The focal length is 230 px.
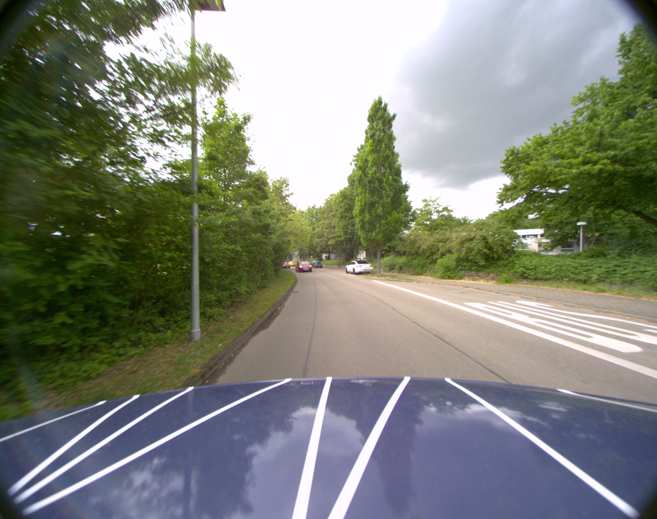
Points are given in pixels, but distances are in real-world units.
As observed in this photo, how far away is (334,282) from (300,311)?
952cm

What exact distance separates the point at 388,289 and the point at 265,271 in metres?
6.83

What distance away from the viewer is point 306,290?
13770 mm

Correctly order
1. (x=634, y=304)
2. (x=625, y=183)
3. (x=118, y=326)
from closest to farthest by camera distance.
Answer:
(x=118, y=326)
(x=634, y=304)
(x=625, y=183)

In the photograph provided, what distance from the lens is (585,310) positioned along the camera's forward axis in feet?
21.1

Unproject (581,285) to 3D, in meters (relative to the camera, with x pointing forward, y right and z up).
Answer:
(9.51, 10.37, -0.97)

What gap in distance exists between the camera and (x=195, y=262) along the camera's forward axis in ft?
16.0

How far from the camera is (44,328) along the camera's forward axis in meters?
2.78

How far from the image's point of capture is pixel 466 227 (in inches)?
518

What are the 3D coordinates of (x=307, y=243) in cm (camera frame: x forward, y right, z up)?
(6008, -581, 486)

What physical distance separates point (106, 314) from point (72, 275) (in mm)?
916

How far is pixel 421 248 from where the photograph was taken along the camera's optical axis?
66.2ft

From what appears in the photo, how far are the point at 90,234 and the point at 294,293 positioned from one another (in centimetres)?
1021

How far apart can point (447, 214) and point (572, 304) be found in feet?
167

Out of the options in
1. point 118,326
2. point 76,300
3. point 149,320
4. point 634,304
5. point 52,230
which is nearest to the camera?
point 52,230

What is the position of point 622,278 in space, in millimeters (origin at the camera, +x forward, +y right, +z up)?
(8386, 10640, -605)

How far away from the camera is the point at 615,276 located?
859 centimetres

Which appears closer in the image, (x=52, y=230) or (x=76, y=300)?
(x=52, y=230)

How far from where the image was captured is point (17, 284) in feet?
6.65

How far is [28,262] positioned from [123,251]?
0.77 meters

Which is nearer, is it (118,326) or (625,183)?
(118,326)

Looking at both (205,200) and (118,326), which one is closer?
(118,326)

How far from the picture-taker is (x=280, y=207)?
47.4 ft
